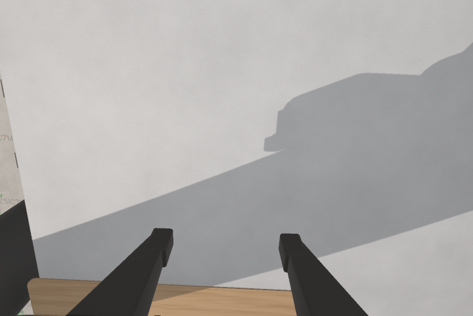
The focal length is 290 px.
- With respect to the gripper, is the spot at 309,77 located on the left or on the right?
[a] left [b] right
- b
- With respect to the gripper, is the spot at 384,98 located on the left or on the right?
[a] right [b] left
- a
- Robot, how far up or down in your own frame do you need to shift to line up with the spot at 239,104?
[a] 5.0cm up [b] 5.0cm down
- a
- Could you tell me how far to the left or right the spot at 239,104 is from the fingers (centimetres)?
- 0.7cm to the right
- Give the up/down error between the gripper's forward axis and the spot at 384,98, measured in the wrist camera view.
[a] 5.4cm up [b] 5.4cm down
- a
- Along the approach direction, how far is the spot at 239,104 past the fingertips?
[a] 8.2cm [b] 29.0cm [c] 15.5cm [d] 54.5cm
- a
